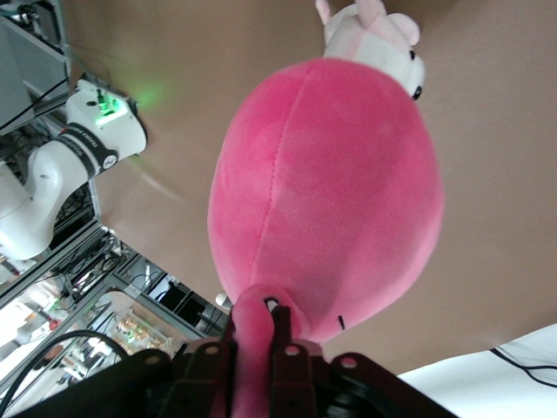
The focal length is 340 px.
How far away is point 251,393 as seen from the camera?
0.112 m

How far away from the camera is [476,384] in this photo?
87.4cm

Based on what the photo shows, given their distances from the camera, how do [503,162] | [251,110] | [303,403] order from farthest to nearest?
[503,162], [251,110], [303,403]

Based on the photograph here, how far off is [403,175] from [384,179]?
0.039 feet

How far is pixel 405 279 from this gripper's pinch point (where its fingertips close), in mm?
82

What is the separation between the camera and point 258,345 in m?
0.122

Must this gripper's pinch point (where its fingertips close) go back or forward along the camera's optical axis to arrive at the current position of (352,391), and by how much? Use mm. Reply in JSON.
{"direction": "back", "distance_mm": 62}

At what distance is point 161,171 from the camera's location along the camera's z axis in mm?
934

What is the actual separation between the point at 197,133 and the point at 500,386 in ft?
3.111

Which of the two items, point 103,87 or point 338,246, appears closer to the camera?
point 338,246

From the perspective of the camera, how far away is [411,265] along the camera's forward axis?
178 mm

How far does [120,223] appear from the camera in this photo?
1.325 metres

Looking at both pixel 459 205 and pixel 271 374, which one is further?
pixel 459 205

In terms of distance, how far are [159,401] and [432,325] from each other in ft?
2.721

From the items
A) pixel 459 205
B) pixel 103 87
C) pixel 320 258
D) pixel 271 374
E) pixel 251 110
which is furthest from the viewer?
pixel 103 87

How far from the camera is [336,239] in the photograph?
0.164 m

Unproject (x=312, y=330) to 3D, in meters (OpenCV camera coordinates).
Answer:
(0.015, 0.057, 0.163)

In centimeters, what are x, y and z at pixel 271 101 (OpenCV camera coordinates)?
(-0.5, -6.0, 18.2)

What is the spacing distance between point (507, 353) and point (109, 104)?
1.066 meters

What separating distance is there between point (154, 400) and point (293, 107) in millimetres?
141

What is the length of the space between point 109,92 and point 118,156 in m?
0.148

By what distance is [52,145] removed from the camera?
0.706 m

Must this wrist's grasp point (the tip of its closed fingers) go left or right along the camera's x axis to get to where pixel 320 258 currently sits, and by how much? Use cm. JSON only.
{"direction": "right", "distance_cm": 2.9}

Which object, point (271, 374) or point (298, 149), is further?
point (298, 149)

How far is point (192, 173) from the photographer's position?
0.868m

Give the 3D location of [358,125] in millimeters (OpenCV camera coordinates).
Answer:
(40, -45, 173)

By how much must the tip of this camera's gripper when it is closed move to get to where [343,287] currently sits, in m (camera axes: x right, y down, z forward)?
(0.041, -0.025, 0.001)
